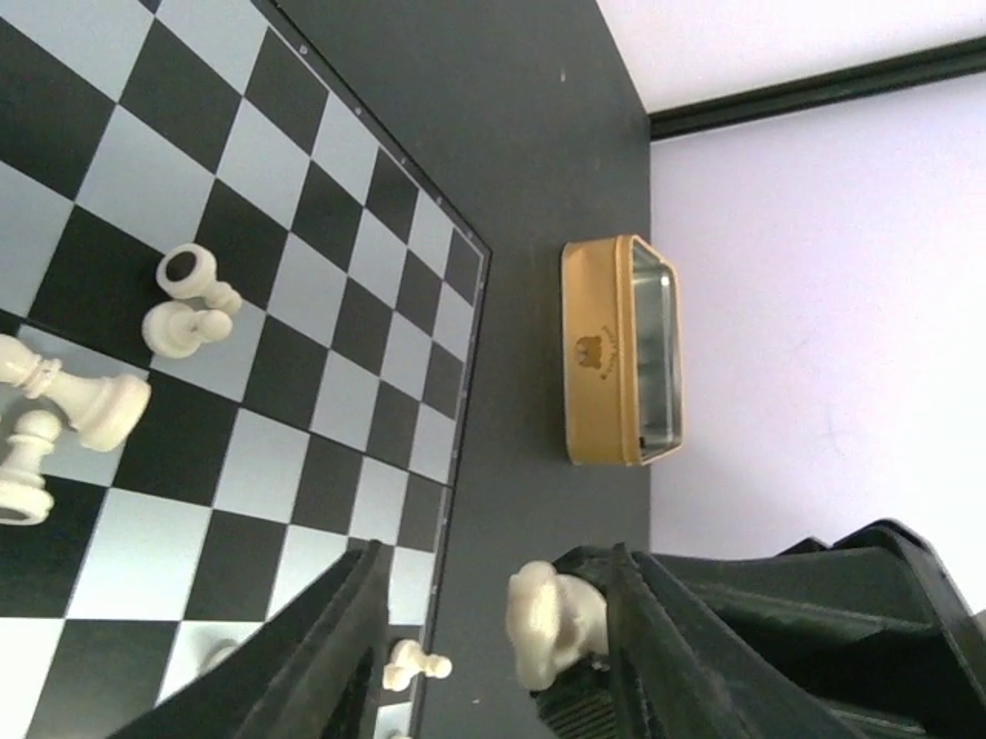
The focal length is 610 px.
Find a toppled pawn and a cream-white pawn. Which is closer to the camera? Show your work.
Toppled pawn: at (176, 330), depth ≈ 16.1 cm
Cream-white pawn: at (25, 501), depth ≈ 12.5 cm
Comparison: 12.5 < 16.1
Closer: cream-white pawn
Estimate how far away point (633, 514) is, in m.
0.651
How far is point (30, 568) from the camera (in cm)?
13.7
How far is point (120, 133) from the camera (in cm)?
15.9
